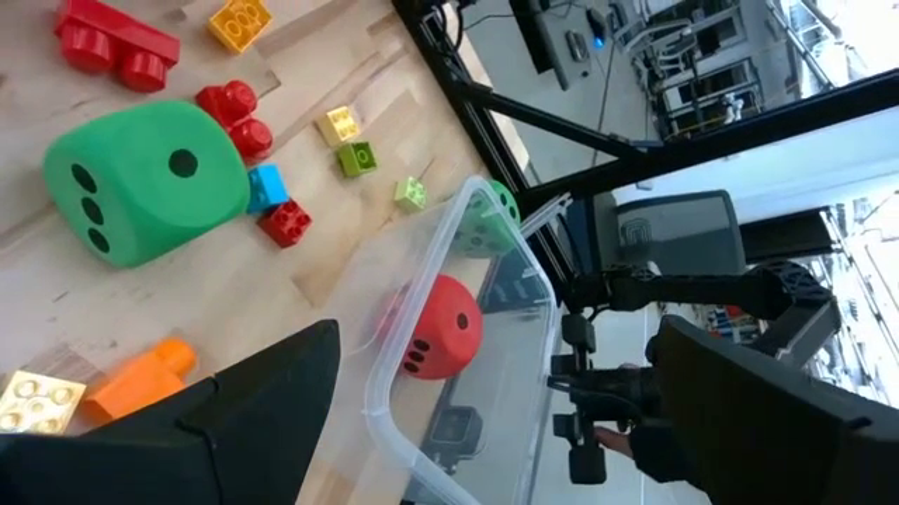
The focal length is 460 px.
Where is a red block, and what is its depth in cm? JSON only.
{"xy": [285, 223], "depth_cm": 38.2}
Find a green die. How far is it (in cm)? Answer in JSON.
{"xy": [145, 173], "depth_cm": 24.5}
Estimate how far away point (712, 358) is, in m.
0.083
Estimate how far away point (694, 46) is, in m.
4.874
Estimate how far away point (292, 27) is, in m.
0.466
